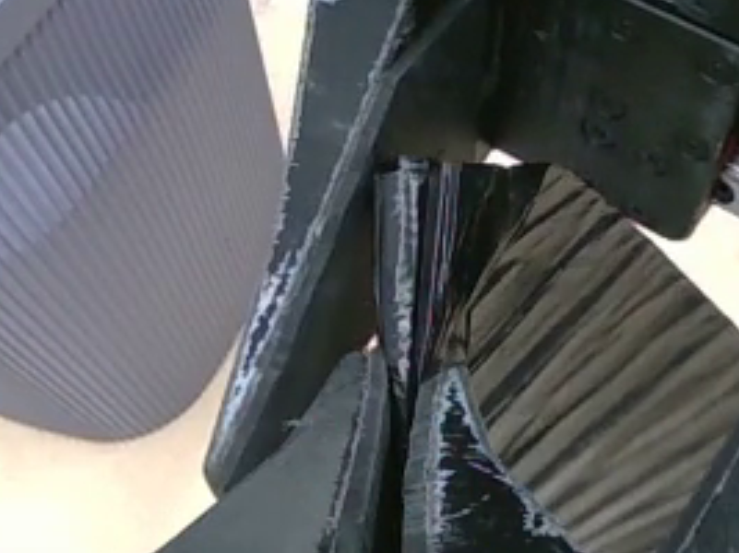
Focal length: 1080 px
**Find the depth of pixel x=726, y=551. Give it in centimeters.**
13 centimeters

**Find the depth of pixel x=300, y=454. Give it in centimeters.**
11 centimeters

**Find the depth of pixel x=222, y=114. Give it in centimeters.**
48 centimeters

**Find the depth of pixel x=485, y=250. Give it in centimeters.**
15 centimeters

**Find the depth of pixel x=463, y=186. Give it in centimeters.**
15 centimeters

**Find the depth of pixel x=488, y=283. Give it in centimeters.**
16 centimeters

